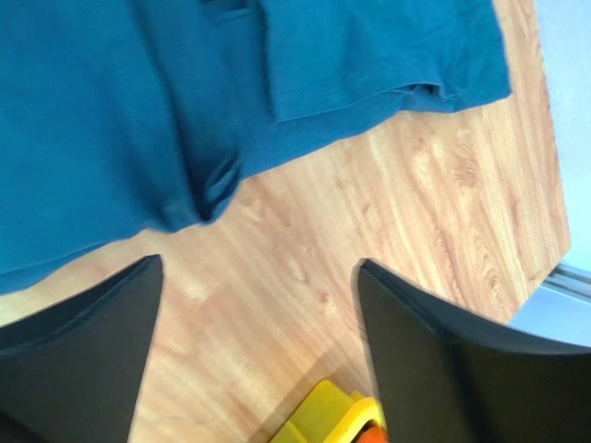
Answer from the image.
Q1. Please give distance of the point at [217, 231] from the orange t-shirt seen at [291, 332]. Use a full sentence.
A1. I can't answer that: there isn't an orange t-shirt in the photo.

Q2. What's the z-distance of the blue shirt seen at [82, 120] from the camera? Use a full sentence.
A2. The range from the camera to the blue shirt seen at [82, 120] is 201 millimeters.

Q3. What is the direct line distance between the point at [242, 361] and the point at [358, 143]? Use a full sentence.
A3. The distance of the point at [242, 361] from the point at [358, 143] is about 196 millimeters.

